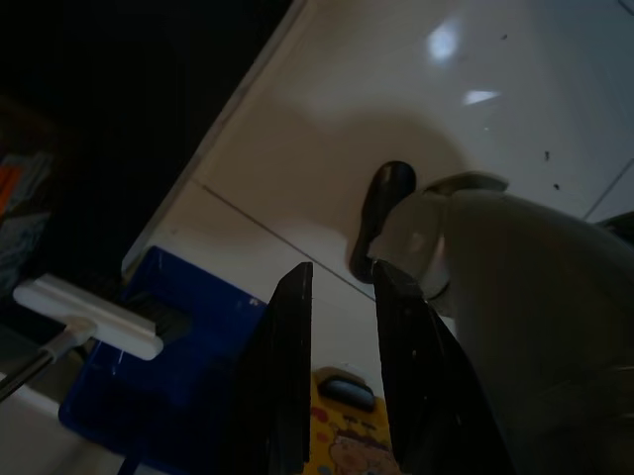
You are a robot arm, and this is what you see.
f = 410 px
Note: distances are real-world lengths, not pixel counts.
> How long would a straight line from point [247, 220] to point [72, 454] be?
40.6 centimeters
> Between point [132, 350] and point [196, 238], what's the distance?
18.9 centimeters
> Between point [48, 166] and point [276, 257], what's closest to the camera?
Point [48, 166]
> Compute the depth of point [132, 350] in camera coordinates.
57.3 centimeters
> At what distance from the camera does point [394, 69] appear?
59.7 centimeters
